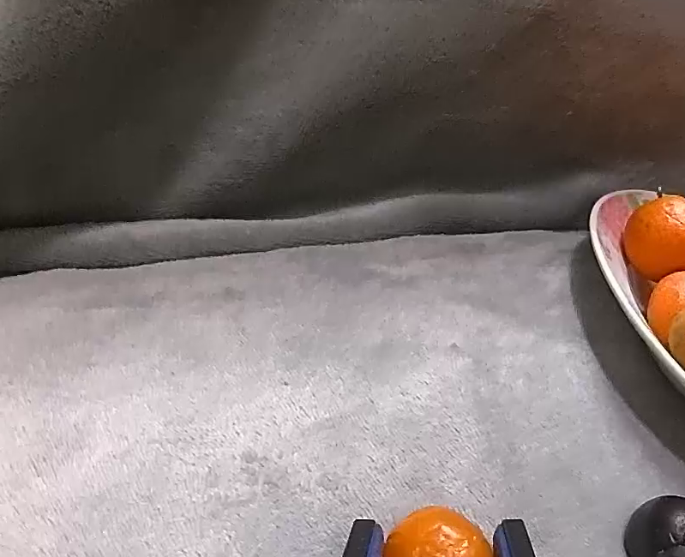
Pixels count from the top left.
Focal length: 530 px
Give an estimate of the distance between the surface at (548,291) and the surface at (129,428). Use mm.
162

What is the depth value of the surface at (136,392) in mm?
143

Calculate the distance from the surface at (583,499) to the surface at (136,392). Use mm.
134

Can you tell me whether the surface at (99,506) or the surface at (548,291) is closer to the camera?
surface at (99,506)

Report the depth value at the surface at (129,428). Use mm.
134

What's the camera's distance to the surface at (627,483) in mm?
136

Need depth of the surface at (583,499) from the camera. Use mm.
130

how far the surface at (627,483) from the surface at (534,443)
Use mm.
34

